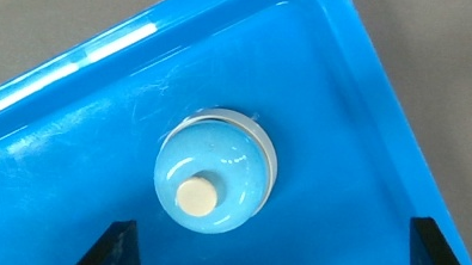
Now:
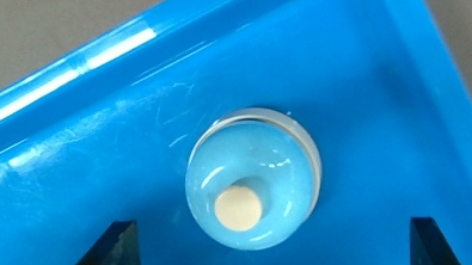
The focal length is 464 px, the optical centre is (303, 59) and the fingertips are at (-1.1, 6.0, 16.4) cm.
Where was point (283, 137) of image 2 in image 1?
[242, 136]
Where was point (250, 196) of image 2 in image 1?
[207, 186]
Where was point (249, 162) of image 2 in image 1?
[210, 157]
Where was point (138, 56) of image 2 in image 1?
[117, 60]
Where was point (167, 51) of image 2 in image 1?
[143, 57]
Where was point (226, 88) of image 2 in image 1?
[194, 90]
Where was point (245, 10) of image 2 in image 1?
[211, 22]
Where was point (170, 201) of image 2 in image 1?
[144, 189]
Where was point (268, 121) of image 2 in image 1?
[229, 121]
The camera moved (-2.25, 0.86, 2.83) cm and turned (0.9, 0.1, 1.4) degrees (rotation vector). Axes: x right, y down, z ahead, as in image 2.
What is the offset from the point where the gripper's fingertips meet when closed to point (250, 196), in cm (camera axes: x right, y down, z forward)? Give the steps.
In image 1: (207, 186)
Lens distortion: small
Without the rotation = (207, 186) rotated by (-0.9, -0.1, -1.4) degrees = (209, 196)
Disparity in x = 209 − 250 = -41 px
Pixels from centre = 209 − 303 = -94 px
Depth = (focal length × move right − pixels from centre × move ahead) ÷ disparity = (464 × (-2.25) − (-94) × 2.83) ÷ (-41) = (-1044 − (-266.02)) ÷ (-41) = -777.98 ÷ (-41) = 19.0 cm
Right of the camera = (x − centre x) × depth ÷ focal length = (250 − 303) × 19.0 ÷ 464 = -2.2 cm
Down from the camera = (y − centre y) × depth ÷ focal length = (196 − 59) × 19.0 ÷ 464 = 5.6 cm
Offset = (right, down, depth) − fingertips = (-2.2, 5.6, 19.0) − (-1.1, 6.0, 16.4) = (-1.1, -0.4, 2.6) cm
Would closing now pinch that exact spot? no
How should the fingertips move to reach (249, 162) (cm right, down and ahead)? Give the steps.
In image 1: (210, 157)
Lens distortion: small
Without the rotation = (210, 157) rotated by (-0.9, -0.1, -1.4) degrees = (211, 167)
Disparity in x = 211 − 249 = -38 px
Pixels from centre = 211 − 303 = -92 px
Depth = (focal length × move right − pixels from centre × move ahead) ÷ disparity = (464 × (-2.25) − (-92) × 2.83) ÷ (-38) = (-1044 − (-260.36)) ÷ (-38) = -783.64 ÷ (-38) = 20.6 cm
Right of the camera = (x − centre x) × depth ÷ focal length = (249 − 303) × 20.6 ÷ 464 = -2.4 cm
Down from the camera = (y − centre y) × depth ÷ focal length = (162 − 59) × 20.6 ÷ 464 = 4.6 cm
Offset = (right, down, depth) − fingertips = (-2.4, 4.6, 20.6) − (-1.1, 6.0, 16.4) = (-1.3, -1.4, 4.2) cm
Would closing now pinch that exact spot? no
